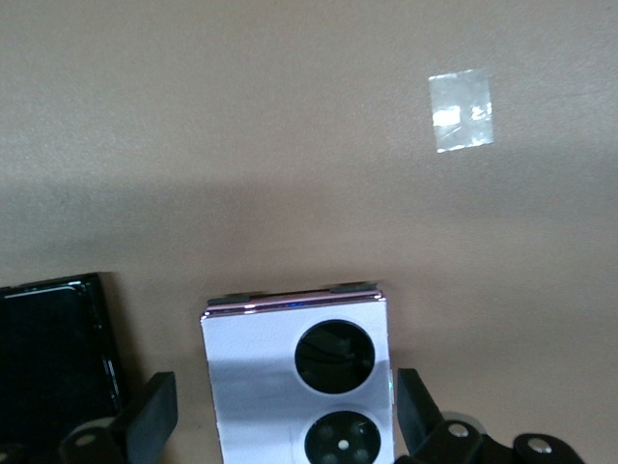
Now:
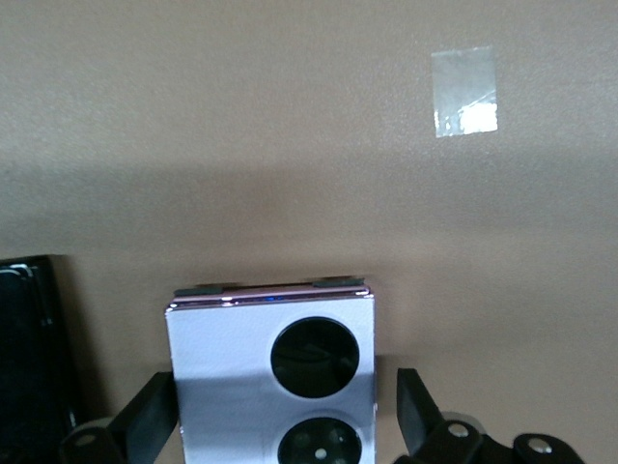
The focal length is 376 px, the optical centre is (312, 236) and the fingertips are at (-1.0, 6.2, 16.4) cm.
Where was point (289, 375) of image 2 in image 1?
[311, 373]
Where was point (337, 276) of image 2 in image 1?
[352, 282]
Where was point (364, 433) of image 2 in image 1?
[382, 425]
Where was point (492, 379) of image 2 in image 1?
[502, 375]
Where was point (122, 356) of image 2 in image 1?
[162, 360]
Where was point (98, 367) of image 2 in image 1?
[142, 369]
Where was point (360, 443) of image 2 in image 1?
[379, 434]
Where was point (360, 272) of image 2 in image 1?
[373, 277]
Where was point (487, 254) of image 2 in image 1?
[491, 257]
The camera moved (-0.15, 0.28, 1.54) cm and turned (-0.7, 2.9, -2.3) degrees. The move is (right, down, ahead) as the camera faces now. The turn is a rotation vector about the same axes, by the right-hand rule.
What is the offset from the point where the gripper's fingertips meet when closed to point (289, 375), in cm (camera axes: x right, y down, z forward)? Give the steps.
In image 1: (311, 373)
Lens distortion: small
Corrected for the turn = (311, 373) rotated by (0.7, -2.9, 2.3) degrees = (287, 368)
Parallax in y = 368 - 375 = -7 px, too small to triangulate
Depth by eye ~ 13.9 cm
Right of the camera = (x - centre x) * depth / focal length = (289 - 312) * 13.9 / 376 = -0.9 cm
Down from the camera = (y - centre y) * depth / focal length = (375 - 236) * 13.9 / 376 = 5.1 cm
From the fingertips = (right, down, depth) - fingertips = (-0.9, 5.1, 13.9) - (-1.0, 6.2, 16.4) = (0.1, -1.1, -2.5) cm
Would the fingertips close on that exact spot? maybe
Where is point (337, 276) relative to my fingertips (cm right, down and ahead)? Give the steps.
In image 1: (352, 282)
Lens distortion: small
Corrected for the turn = (352, 282) rotated by (0.7, -2.9, 2.3) degrees = (331, 278)
Parallax in x = 331 - 337 = -6 px, too small to triangulate
Depth by eye ~ 14.8 cm
Right of the camera = (x - centre x) * depth / focal length = (337 - 312) * 14.8 / 376 = 1.0 cm
Down from the camera = (y - centre y) * depth / focal length = (276 - 236) * 14.8 / 376 = 1.6 cm
From the fingertips = (right, down, depth) - fingertips = (1.0, 1.6, 14.8) - (-1.0, 6.2, 16.4) = (2.0, -4.6, -1.6) cm
Would the fingertips close on that exact spot? no
